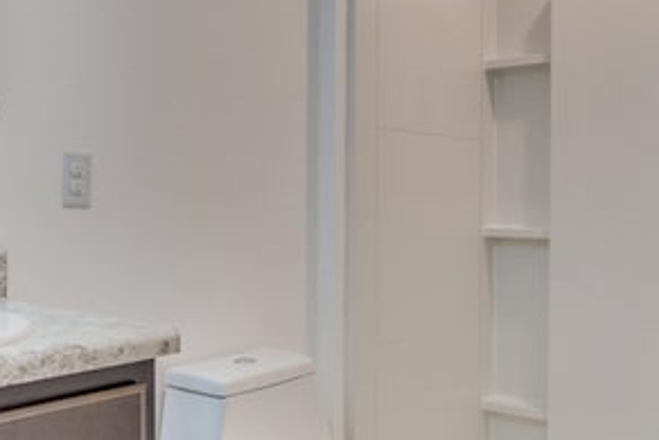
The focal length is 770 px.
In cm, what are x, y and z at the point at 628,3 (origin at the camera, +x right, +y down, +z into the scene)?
(97, -70, 247)

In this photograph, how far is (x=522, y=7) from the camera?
9.16ft

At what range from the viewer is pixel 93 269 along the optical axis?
1657 mm

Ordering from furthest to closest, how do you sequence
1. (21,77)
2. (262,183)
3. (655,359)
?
(655,359) > (262,183) > (21,77)

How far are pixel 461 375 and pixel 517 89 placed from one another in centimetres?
106

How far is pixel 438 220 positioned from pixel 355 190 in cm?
47

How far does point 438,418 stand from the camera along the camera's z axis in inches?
103

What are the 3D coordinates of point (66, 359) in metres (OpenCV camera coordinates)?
(-0.35, 0.18, 1.04)

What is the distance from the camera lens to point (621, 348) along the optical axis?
2509 mm

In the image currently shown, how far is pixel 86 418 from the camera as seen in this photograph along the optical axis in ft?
3.49

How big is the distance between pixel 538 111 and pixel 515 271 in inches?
23.2

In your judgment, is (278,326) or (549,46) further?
(549,46)

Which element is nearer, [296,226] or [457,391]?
[296,226]

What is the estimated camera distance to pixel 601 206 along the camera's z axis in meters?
2.53

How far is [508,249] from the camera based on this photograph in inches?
112

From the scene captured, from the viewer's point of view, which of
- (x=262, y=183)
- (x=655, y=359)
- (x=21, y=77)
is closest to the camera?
(x=21, y=77)

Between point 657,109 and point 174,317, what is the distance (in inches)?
64.2

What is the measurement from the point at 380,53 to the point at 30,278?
123cm

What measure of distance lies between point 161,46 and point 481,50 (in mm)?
1418

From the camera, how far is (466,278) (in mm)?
2728

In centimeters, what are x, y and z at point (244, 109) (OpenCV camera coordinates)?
(-22, -29, 200)

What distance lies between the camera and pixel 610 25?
2.50 metres

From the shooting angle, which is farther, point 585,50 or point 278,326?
point 585,50
